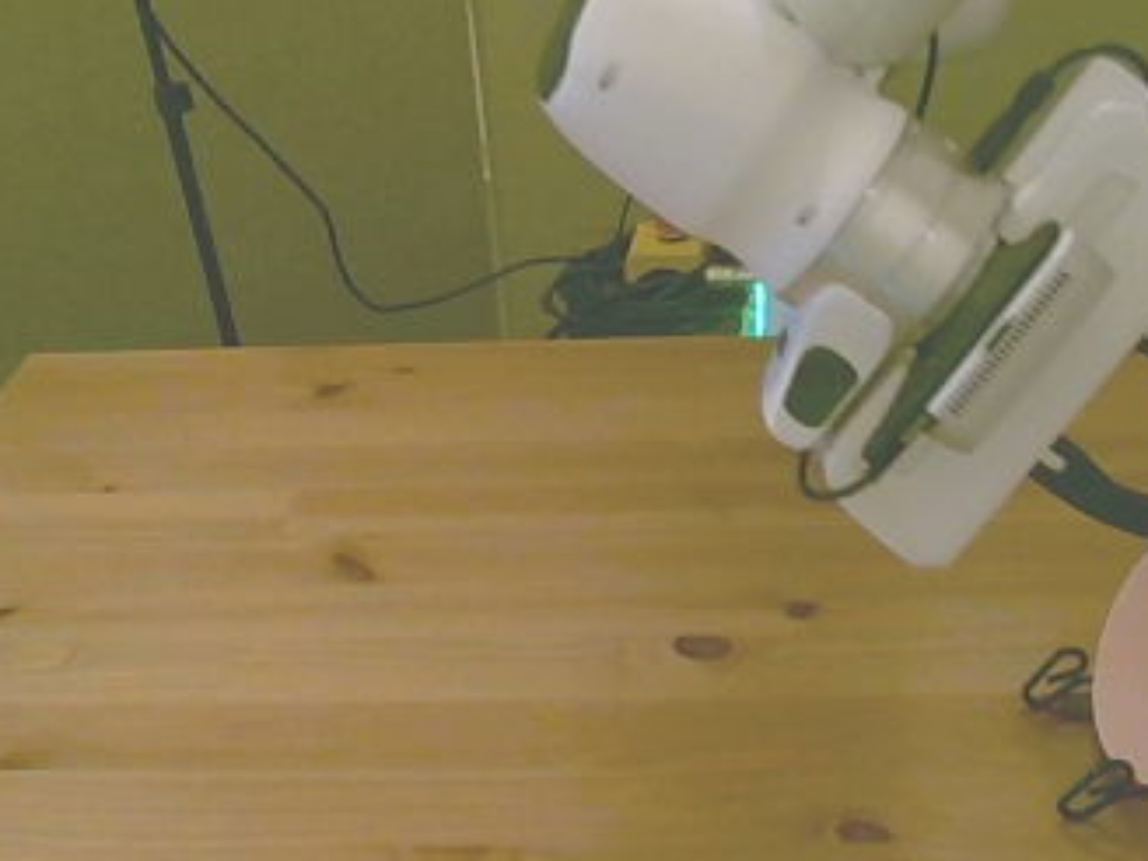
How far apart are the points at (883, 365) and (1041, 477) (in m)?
0.088
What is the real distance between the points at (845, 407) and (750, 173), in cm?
9.9
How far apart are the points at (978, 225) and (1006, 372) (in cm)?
6.4
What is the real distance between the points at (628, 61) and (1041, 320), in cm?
18.6
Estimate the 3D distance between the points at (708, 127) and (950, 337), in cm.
12.2
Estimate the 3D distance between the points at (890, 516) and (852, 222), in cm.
12.6
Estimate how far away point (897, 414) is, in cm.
54.7
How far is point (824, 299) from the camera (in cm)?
51.8
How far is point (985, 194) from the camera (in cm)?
51.3
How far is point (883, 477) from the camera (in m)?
0.555
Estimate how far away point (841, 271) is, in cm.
50.8
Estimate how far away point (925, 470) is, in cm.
55.3
